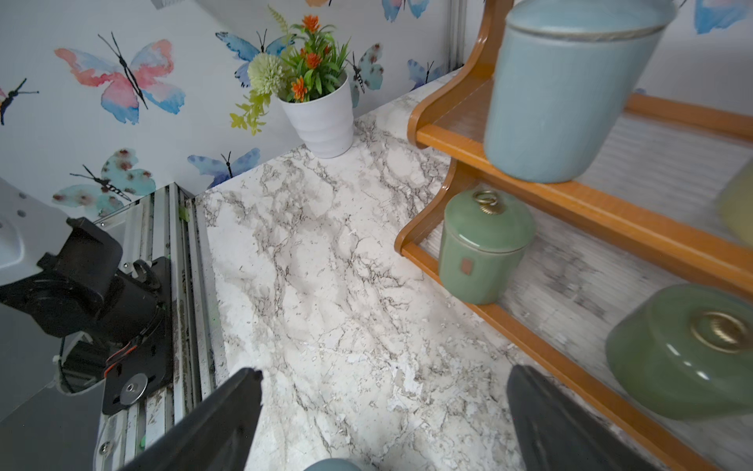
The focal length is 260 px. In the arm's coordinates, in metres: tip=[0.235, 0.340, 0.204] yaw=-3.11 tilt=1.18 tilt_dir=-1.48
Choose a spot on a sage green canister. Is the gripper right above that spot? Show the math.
Sage green canister: pixel (681, 345)
Where the gripper would land: (409, 442)
Error right in the picture ~ 0.182 m
Error up in the picture ~ 0.038 m
Picture right, in the arm's axes = (cos(yaw), sin(yaw)) = (cos(-3.11), sin(-3.11)) = (-1.000, -0.032)
Picture up, in the arm's axes = (-sin(yaw), cos(yaw)) = (0.032, -1.000)
Move = error right * picture right + error up * picture up = 0.182 * (-1.000, -0.032) + 0.038 * (0.032, -1.000) = (-0.181, -0.044) m
Goal = tip + move = (0.235, 0.340) + (-0.181, -0.044) = (0.054, 0.296) m
Length of the move = sqrt((-0.181)**2 + (-0.044)**2) = 0.186 m
Lined up (within 0.02 m)? 0.186 >= 0.02, so no
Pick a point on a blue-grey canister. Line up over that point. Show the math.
Blue-grey canister: pixel (576, 50)
Where the gripper would land: (409, 442)
Error right in the picture ~ 0.103 m
Error up in the picture ~ 0.125 m
Picture right, in the arm's axes = (cos(yaw), sin(yaw)) = (cos(-3.11), sin(-3.11)) = (-1.000, -0.032)
Picture up, in the arm's axes = (-sin(yaw), cos(yaw)) = (0.032, -1.000)
Move = error right * picture right + error up * picture up = 0.103 * (-1.000, -0.032) + 0.125 * (0.032, -1.000) = (-0.099, -0.128) m
Goal = tip + move = (0.235, 0.340) + (-0.099, -0.128) = (0.136, 0.212) m
Length of the move = sqrt((-0.099)**2 + (-0.128)**2) = 0.162 m
Already lined up (within 0.02 m)? 0.162 >= 0.02, so no
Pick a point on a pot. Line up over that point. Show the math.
Pot: pixel (320, 118)
Where the gripper would land: (409, 442)
Error right in the picture ~ -0.116 m
Error up in the picture ~ 0.398 m
Picture right, in the arm's axes = (cos(yaw), sin(yaw)) = (cos(-3.11), sin(-3.11)) = (-1.000, -0.032)
Picture up, in the arm's axes = (-sin(yaw), cos(yaw)) = (0.032, -1.000)
Move = error right * picture right + error up * picture up = -0.116 * (-1.000, -0.032) + 0.398 * (0.032, -1.000) = (0.129, -0.394) m
Goal = tip + move = (0.235, 0.340) + (0.129, -0.394) = (0.364, -0.054) m
Length of the move = sqrt(0.129**2 + (-0.394)**2) = 0.415 m
Already lined up (within 0.02 m)? 0.415 >= 0.02, so no
